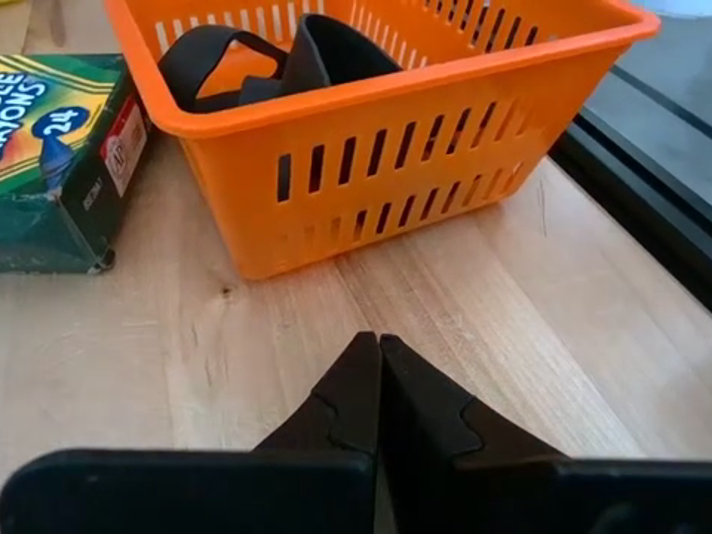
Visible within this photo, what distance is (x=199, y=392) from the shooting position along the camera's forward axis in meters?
0.141

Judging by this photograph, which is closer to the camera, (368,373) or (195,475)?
(195,475)

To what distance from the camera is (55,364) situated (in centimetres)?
14.3

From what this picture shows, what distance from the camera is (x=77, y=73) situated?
0.170 meters

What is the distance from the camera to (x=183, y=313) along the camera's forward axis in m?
0.156

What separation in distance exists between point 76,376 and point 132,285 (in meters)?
0.035

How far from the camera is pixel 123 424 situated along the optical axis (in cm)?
13.3

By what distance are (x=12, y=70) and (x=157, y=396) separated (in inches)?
5.23

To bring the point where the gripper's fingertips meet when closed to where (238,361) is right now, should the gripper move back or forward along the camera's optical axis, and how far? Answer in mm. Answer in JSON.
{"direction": "forward", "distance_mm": 38}

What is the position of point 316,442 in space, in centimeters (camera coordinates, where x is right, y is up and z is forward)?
(-0.5, -2.2, 6.0)

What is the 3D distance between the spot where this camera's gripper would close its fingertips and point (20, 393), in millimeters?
108

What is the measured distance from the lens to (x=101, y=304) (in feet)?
0.513

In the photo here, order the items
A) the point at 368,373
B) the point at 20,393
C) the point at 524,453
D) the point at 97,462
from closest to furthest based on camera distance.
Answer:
the point at 97,462, the point at 524,453, the point at 368,373, the point at 20,393

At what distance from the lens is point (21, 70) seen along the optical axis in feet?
0.552

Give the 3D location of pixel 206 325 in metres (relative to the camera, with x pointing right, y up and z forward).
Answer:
(-0.049, -0.019, 0.155)

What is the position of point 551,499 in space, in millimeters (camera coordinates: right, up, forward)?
(15, -18, 38)

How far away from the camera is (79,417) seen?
133 millimetres

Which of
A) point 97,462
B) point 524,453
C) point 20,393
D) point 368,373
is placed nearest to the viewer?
point 97,462

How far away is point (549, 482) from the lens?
38 mm

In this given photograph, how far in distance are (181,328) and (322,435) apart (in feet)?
0.346

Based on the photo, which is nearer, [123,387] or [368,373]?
[368,373]

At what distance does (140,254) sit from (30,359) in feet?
0.160

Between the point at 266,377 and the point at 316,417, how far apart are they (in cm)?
8.3

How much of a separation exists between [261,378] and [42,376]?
67mm

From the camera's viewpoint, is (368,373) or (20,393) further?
(20,393)

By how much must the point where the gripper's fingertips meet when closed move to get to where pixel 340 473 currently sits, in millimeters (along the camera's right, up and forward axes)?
(-5, 5, -75)
